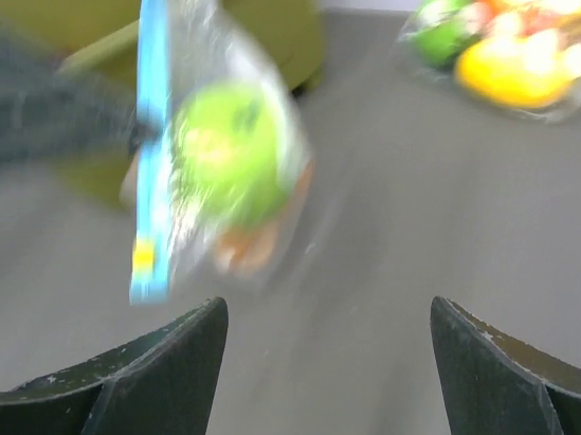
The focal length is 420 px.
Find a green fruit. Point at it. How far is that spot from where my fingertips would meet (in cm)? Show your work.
Where the fingertips would meet: at (328, 306), depth ~ 14.9 cm
Green fruit: at (227, 130), depth ~ 21.3 cm
Ahead = object depth - fingertip depth = 21.3 - 14.9 = 6.4 cm
Right of the fingertips ~ -5.4 cm
Down from the fingertips ~ -8.2 cm
Distance = sqrt(ahead**2 + right**2 + down**2) = sqrt(6.4**2 + (-5.4)**2 + (-8.2)**2) = 11.7 cm
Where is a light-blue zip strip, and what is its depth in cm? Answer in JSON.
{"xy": [149, 288], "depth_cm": 18.8}
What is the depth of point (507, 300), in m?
0.332
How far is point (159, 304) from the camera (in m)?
0.386
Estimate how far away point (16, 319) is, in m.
0.404
